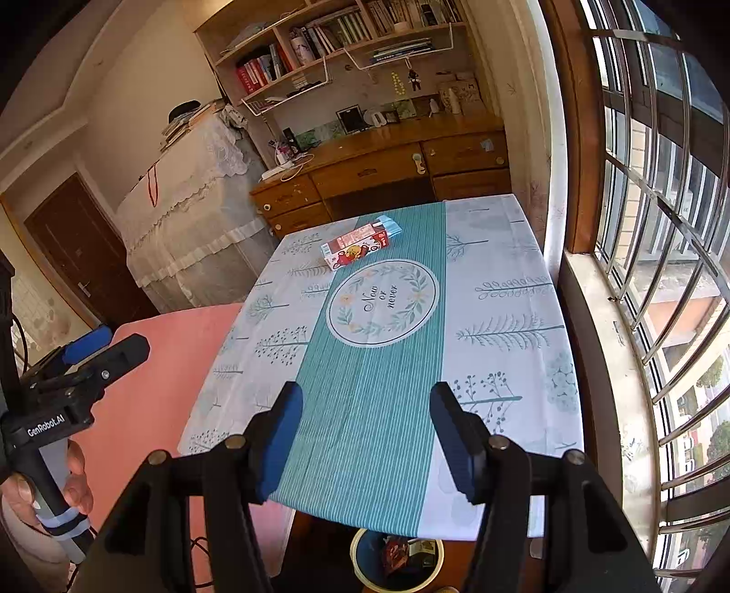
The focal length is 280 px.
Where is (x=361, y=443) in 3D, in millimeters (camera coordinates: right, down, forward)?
(-6, 165, 330)

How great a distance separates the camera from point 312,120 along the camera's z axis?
1285 millimetres

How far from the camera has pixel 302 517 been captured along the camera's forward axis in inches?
25.88

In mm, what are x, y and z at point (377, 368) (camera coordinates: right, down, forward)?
(17, 77, 397)

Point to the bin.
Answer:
(365, 566)

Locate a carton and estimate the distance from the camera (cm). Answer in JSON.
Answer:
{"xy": [354, 248], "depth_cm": 55.1}

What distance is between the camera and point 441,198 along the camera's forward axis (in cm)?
106.1

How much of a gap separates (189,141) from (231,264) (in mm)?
791

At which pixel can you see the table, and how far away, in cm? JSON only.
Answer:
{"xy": [516, 319], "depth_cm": 36.2}

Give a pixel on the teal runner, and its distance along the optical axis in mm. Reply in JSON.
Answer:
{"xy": [379, 387], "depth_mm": 375}

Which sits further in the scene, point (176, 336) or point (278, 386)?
point (176, 336)

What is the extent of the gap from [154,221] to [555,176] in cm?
212.9

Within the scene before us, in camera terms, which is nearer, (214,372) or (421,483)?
(421,483)

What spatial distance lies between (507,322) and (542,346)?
0.065 meters

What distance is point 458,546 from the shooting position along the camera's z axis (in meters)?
0.468

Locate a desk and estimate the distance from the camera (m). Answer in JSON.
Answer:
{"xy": [388, 169], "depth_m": 1.011}

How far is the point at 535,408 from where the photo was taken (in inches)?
10.85

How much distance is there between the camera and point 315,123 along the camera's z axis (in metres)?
1.303

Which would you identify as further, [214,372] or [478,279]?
[214,372]

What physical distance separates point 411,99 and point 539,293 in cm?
132.5

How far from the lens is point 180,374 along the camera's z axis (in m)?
0.777

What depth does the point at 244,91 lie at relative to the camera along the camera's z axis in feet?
3.250
